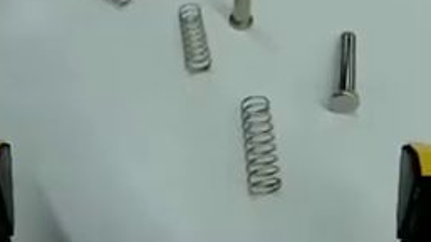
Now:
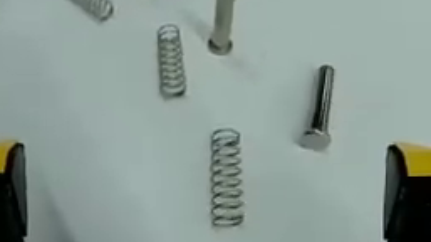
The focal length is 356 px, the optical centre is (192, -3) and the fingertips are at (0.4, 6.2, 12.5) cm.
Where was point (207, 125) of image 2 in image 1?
[234, 96]
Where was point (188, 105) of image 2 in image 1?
[213, 79]
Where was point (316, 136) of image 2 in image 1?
[344, 98]
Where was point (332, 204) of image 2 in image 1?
[363, 170]
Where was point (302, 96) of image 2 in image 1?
[326, 63]
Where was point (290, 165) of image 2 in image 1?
[321, 129]
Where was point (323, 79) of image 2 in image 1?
[346, 44]
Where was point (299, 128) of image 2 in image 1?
[326, 92]
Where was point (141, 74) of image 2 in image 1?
[164, 53]
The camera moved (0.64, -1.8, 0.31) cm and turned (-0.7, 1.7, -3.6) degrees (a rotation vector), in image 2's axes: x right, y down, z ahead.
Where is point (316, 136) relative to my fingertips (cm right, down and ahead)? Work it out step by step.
In image 1: (344, 98)
Lens distortion: too large to triangulate
Estimated depth ~ 18.1 cm
Right of the camera ~ 6.9 cm
Down from the camera ~ 7.9 cm
From the fingertips = (right, down, depth) - fingertips = (6.9, 7.9, 18.1) - (0.4, 6.2, 12.5) = (6.5, 1.7, 5.6) cm
Would the fingertips close on that exact spot? no
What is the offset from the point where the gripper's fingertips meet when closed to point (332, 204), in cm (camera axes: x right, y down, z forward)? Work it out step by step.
In image 1: (363, 170)
Lens distortion: too large to triangulate
Estimated depth ~ 15.3 cm
Right of the camera ~ 7.3 cm
Down from the camera ~ 10.8 cm
From the fingertips = (right, down, depth) - fingertips = (7.3, 10.8, 15.3) - (0.4, 6.2, 12.5) = (6.9, 4.6, 2.8) cm
Would the fingertips close on that exact spot? no
